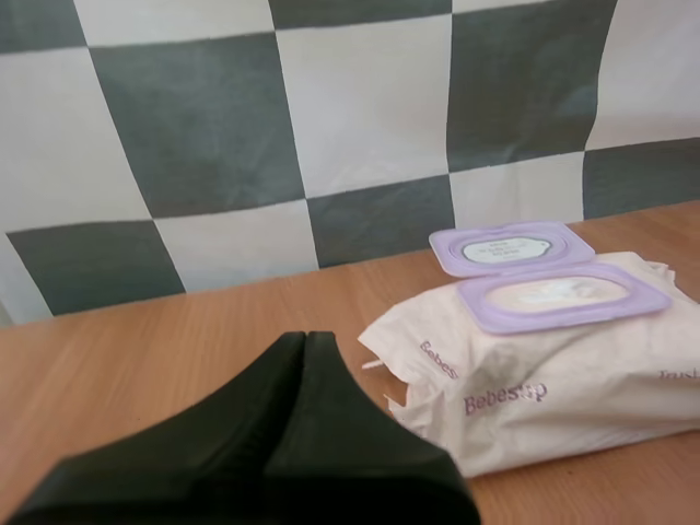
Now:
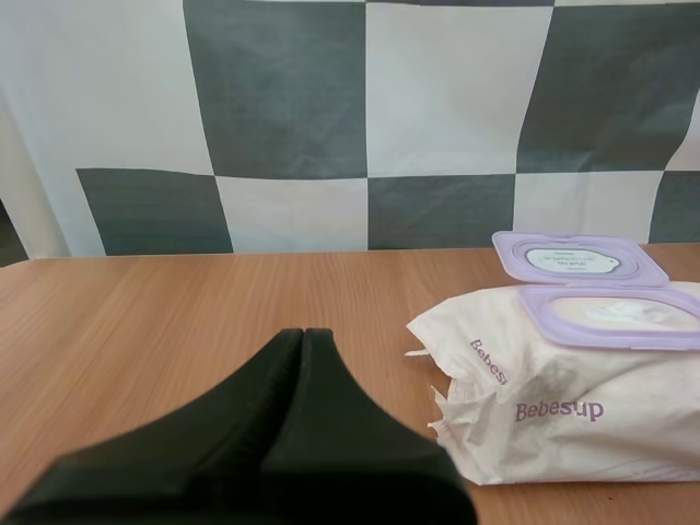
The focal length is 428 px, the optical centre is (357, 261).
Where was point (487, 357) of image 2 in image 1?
[437, 356]
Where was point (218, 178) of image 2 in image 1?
[156, 221]
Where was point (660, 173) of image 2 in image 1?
[581, 153]
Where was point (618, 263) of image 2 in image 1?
[549, 244]
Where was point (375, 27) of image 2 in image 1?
[288, 53]
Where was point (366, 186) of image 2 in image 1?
[306, 207]
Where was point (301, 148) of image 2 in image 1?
[235, 179]
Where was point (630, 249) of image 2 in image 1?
[558, 230]
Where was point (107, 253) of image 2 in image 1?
[54, 314]
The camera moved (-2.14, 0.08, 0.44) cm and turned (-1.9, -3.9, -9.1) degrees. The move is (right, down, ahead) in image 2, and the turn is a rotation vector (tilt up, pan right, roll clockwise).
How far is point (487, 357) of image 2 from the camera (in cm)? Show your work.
Match in image 1: (437, 356)
Lens distortion: small
Without the rotation = (437, 356) rotated by (1.9, 3.9, 9.1) degrees = (452, 356)
Shift in x = 452 − 487 = -35 px
Pixels from centre = 452 − 357 = 95 px
Depth = (focal length × move right − pixels from centre × move ahead) ÷ shift = (428 × (-2.14) − 95 × 0.44) ÷ (-35) = (-915.92 − 41.8) ÷ (-35) = -957.72 ÷ (-35) = 27.4 cm
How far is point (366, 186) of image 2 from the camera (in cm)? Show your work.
Match in image 1: (306, 207)
Lens distortion: small
Without the rotation = (306, 207) rotated by (1.9, 3.9, 9.1) degrees = (345, 188)
Shift in x = 345 − 366 = -21 px
Pixels from centre = 345 − 357 = -12 px
Depth = (focal length × move right − pixels from centre × move ahead) ÷ shift = (428 × (-2.14) − (-12) × 0.44) ÷ (-21) = (-915.92 − (-5.28)) ÷ (-21) = -910.64 ÷ (-21) = 43.4 cm
